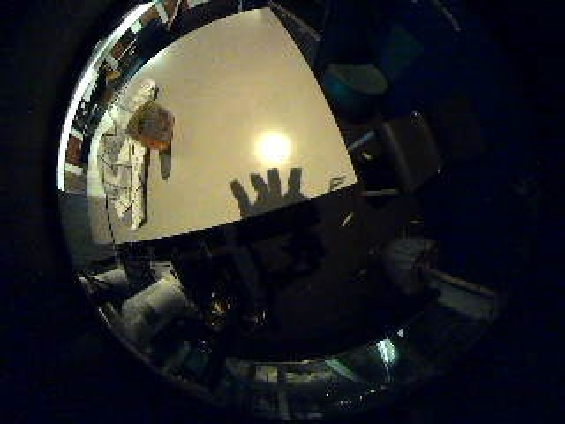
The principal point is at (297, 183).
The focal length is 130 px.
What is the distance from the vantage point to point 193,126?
0.21 meters

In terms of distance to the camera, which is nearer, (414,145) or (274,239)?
(414,145)

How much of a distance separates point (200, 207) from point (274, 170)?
0.15 metres

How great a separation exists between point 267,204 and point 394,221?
53.29 inches

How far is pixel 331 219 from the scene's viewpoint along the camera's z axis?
3.211 feet

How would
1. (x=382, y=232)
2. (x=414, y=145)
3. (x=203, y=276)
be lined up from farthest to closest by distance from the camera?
(x=382, y=232)
(x=414, y=145)
(x=203, y=276)

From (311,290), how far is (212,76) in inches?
54.61

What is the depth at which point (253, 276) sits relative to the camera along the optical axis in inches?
28.56

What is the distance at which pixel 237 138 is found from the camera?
8.68 inches

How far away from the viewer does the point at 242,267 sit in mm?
670

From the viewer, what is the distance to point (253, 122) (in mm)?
226

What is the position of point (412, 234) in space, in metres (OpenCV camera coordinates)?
(1.216, 0.605, 1.065)

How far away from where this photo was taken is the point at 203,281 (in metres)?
0.39

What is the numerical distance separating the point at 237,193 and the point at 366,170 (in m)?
1.11

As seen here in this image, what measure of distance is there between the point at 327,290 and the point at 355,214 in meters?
0.71

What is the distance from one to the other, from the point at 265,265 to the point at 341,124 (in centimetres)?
137.8

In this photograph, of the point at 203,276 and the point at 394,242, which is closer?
the point at 203,276

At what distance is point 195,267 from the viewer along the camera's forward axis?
404mm

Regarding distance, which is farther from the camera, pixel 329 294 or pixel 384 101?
pixel 384 101

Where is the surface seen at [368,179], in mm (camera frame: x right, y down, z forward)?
(597, 13, 1068)

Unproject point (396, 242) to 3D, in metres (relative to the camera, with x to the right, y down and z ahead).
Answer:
(0.811, 0.544, 0.871)

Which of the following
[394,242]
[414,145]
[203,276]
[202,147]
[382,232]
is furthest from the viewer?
[382,232]

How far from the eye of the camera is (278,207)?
0.698 ft
